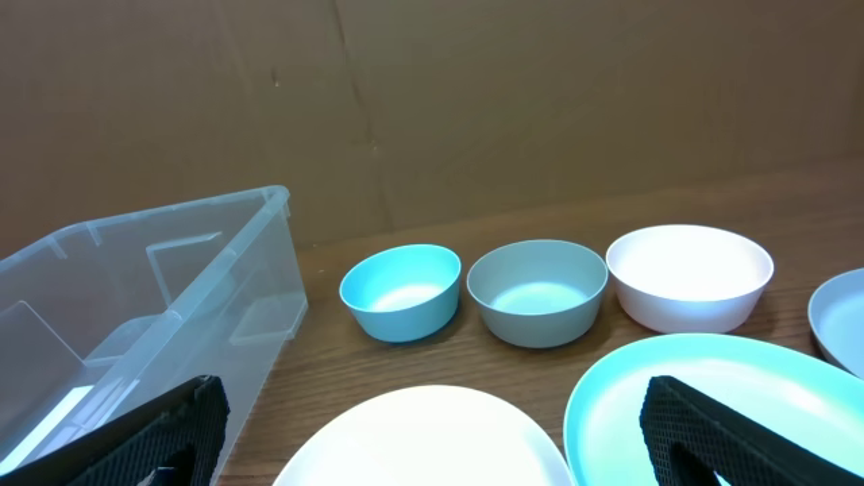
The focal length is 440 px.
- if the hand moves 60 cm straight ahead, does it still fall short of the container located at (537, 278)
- No
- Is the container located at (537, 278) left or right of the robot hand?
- Right
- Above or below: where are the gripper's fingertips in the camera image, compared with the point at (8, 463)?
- Above
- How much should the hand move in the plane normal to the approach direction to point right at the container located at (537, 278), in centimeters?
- Right 10.7 cm and down 14.4 cm
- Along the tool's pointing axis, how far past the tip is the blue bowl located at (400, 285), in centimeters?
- Approximately 34.0 cm
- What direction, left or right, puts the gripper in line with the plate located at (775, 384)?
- Right
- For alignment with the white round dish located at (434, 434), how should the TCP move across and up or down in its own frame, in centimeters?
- Right 0.3 cm and down 17.3 cm
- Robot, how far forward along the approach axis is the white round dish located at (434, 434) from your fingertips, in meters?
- Approximately 0.146 m
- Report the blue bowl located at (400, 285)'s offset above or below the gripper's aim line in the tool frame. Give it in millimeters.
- Down 169 mm
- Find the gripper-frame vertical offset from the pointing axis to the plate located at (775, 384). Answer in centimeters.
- Down 13.1 cm
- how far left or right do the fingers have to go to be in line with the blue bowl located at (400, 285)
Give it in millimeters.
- Left 32 mm
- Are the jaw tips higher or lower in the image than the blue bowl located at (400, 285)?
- Lower
